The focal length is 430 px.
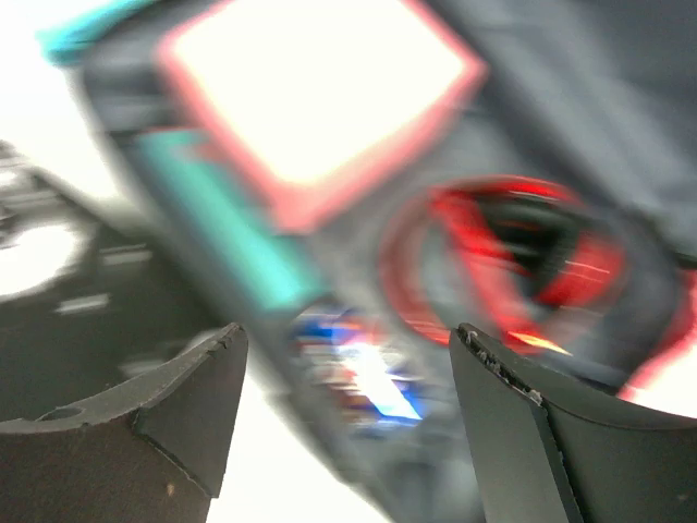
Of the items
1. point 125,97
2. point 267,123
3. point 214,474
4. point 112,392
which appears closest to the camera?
point 112,392

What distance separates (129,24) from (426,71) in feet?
0.81

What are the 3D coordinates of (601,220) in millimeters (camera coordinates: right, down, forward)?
(236, -42, 404)

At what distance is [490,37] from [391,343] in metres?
0.30

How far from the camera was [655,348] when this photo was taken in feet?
1.22

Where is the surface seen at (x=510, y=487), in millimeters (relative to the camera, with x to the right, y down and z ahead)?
(35, 50, 94)

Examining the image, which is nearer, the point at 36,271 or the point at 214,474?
the point at 214,474

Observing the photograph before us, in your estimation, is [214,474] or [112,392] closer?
[112,392]

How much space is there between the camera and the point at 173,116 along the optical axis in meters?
0.40

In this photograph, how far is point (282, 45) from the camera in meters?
0.30

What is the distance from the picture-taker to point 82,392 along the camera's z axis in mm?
328

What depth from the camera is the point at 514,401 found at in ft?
0.30

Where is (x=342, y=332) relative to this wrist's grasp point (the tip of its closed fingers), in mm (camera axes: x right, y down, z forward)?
(-8, 39, 241)

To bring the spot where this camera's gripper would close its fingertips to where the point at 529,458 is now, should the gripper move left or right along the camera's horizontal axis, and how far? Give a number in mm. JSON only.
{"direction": "right", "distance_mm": 36}

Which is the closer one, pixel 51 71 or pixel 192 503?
pixel 192 503

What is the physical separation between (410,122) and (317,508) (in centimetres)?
33.8

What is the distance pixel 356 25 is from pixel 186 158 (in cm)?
19.0

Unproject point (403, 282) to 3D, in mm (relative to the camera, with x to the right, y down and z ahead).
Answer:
(48, 18, 417)

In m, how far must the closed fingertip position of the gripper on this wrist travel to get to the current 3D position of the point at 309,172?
0.17

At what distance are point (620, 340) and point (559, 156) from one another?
17.9 cm

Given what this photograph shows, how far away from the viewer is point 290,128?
29.2 centimetres

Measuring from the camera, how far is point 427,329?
41.0cm

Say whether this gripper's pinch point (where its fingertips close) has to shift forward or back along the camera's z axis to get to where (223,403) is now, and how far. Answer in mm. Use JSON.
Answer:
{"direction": "back", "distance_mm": 29}

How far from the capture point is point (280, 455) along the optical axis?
14.99 inches

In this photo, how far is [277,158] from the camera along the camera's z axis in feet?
0.94

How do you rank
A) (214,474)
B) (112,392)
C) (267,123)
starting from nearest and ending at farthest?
(112,392) < (214,474) < (267,123)

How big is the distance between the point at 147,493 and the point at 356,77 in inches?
11.68
